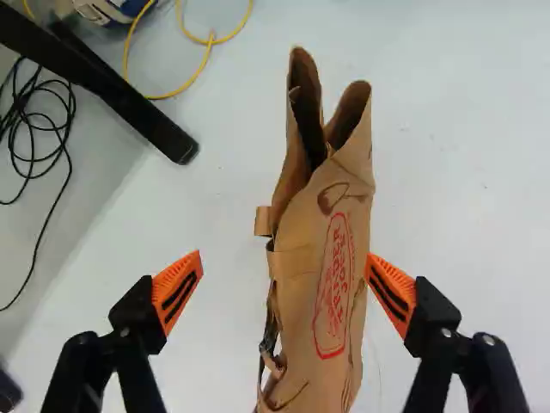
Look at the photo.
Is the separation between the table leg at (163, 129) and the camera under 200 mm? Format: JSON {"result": false}
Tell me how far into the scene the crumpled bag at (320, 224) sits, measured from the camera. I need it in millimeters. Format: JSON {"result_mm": 180}
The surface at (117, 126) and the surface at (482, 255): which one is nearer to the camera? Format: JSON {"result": "surface at (482, 255)"}
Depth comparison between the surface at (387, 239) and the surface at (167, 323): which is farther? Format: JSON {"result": "surface at (387, 239)"}
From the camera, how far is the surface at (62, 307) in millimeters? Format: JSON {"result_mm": 519}
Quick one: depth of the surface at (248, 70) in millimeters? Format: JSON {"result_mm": 469}
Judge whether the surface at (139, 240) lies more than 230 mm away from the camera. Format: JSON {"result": true}
